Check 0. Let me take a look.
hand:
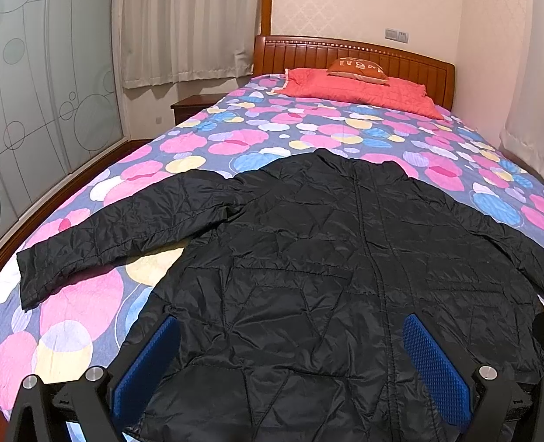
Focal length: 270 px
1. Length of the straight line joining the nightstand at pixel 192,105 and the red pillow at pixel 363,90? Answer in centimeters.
113.6cm.
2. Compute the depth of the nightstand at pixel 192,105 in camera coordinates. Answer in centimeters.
171.3cm.
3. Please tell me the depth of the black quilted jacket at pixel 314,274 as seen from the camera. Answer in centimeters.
28.9cm.
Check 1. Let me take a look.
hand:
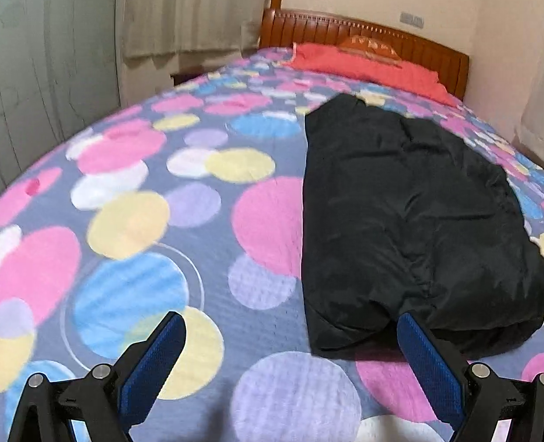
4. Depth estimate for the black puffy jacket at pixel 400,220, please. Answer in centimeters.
18.6cm.
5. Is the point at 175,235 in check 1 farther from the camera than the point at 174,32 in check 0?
No.
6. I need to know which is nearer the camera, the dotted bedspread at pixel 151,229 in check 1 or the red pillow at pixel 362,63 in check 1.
The dotted bedspread.
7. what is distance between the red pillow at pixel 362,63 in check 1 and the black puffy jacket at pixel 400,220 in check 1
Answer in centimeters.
134.4cm.
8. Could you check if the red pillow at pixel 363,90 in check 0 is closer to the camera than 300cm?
Yes.
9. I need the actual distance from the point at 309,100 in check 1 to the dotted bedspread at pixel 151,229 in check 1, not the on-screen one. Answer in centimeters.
62.3cm.
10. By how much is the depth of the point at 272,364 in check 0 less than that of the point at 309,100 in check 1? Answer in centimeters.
52.3cm.
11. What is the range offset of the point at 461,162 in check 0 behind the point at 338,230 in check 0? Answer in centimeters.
32.2cm.
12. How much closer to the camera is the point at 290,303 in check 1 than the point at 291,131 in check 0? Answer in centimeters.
58.5cm.
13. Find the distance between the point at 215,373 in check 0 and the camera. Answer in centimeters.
19.3cm.
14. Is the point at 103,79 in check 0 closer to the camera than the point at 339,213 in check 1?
No.
